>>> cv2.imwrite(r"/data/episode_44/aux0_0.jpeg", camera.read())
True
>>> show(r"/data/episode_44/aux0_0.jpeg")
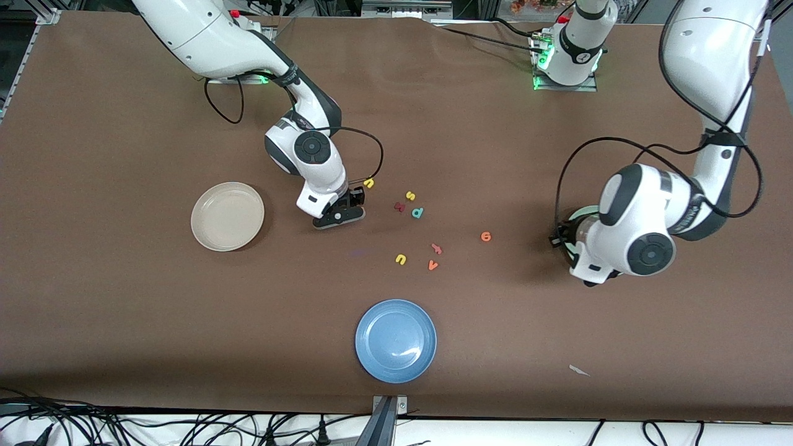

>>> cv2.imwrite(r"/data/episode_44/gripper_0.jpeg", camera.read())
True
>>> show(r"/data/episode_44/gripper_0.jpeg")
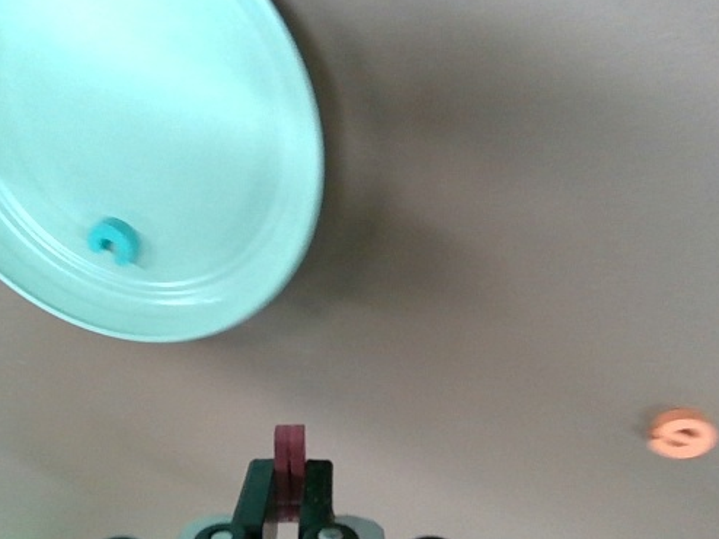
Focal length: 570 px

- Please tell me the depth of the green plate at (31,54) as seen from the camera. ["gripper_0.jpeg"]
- Approx. 239 mm
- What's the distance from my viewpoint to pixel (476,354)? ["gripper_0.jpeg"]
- Approx. 280 mm
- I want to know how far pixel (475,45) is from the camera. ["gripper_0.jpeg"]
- Approx. 216 mm
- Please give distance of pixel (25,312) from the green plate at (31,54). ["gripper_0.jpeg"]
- Approx. 152 mm
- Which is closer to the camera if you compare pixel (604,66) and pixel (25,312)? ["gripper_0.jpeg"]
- Pixel (604,66)
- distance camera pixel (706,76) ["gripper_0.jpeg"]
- Approx. 209 mm
